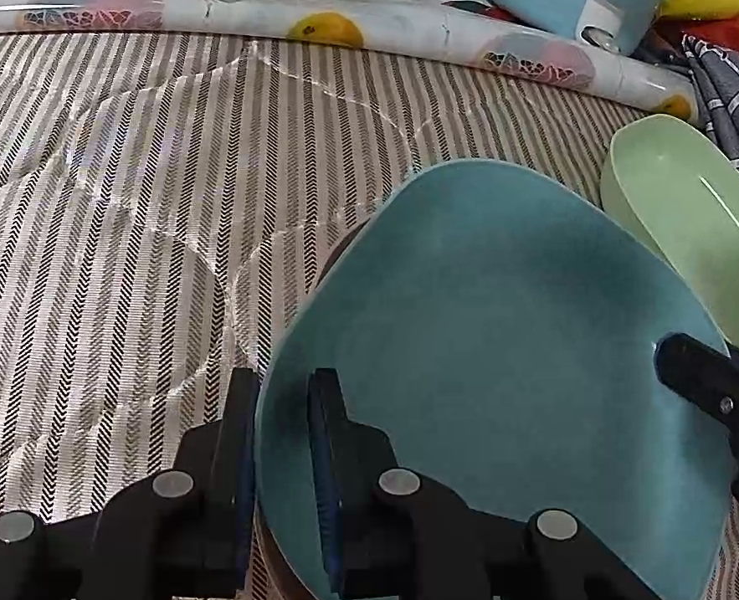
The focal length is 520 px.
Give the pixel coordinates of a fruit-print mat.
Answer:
(247,19)

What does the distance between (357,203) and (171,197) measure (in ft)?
0.23

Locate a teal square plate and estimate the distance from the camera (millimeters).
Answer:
(490,366), 152 millimeters

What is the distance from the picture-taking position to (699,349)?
147mm

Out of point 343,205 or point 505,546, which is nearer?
point 505,546

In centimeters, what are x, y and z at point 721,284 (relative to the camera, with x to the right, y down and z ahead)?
(20.2, -0.3, 24.3)

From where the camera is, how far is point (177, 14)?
8.18 inches

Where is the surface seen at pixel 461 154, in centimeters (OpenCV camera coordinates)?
(4.4, -6.6, 22.8)

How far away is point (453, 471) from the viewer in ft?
0.45

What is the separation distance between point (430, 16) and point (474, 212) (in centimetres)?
14.6

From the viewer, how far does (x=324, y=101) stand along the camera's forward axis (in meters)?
0.22

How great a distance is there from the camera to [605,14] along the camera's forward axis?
0.881ft

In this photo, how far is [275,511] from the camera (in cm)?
10.0

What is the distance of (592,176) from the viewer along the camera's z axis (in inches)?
9.82

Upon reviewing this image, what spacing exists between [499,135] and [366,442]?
0.636 ft

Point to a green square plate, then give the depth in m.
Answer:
(700,232), 0.260 m

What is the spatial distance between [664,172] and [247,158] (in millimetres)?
240

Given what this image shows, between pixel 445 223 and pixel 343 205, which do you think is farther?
pixel 343 205

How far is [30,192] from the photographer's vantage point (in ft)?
0.53

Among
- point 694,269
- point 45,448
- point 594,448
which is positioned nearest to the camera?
point 45,448
